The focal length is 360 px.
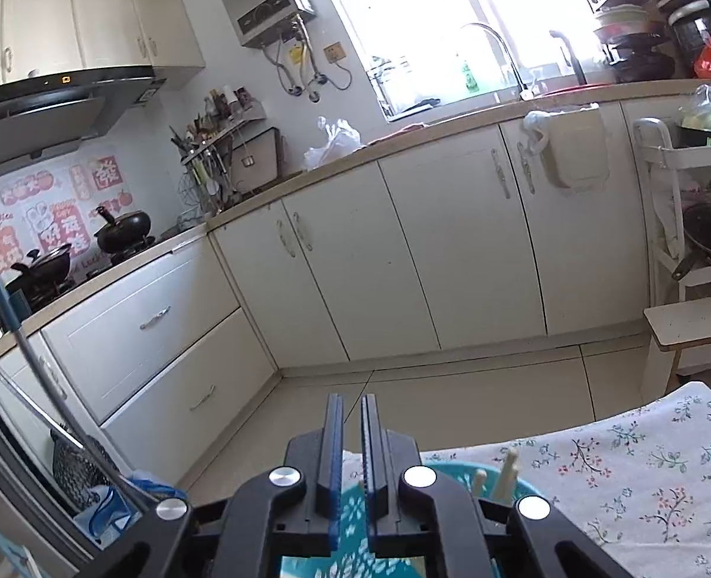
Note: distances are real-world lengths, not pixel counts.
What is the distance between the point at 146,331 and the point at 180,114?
54.34 inches

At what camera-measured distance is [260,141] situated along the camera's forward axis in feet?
5.428

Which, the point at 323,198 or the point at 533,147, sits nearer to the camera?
the point at 533,147

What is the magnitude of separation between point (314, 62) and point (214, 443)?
1687 mm

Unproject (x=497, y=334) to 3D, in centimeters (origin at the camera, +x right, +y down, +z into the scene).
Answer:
(47.1, 14.5, 113.4)

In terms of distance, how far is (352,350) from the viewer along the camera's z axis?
1.383 metres

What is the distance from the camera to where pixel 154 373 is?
1051 millimetres

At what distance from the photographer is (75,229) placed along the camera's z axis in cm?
130.2

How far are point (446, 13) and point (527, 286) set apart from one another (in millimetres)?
1209

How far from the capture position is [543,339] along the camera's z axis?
1080 mm

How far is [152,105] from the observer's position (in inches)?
66.16

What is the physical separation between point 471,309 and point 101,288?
46.54 inches

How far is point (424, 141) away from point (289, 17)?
3.208ft

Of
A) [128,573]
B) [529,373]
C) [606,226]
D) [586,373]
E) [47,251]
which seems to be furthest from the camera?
[47,251]

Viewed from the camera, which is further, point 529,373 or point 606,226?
point 529,373

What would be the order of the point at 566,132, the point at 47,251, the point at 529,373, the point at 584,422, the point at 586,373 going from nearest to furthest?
1. the point at 566,132
2. the point at 584,422
3. the point at 586,373
4. the point at 529,373
5. the point at 47,251

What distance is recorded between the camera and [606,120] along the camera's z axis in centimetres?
72.6

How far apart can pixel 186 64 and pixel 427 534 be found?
212.5cm

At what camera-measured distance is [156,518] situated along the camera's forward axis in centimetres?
5.9

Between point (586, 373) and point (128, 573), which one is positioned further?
point (586, 373)

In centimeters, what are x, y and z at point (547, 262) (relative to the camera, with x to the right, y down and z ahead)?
(56.4, -8.7, 96.6)

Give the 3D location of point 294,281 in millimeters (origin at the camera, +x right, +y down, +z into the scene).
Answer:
(-227, -28, 1341)

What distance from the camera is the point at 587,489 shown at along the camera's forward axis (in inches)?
9.49
